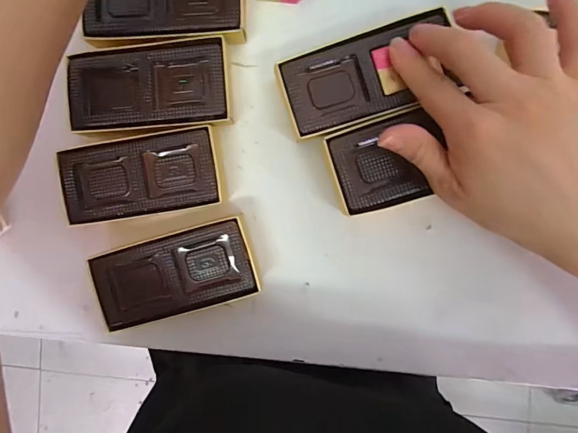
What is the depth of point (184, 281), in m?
0.252
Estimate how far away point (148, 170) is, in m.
0.252
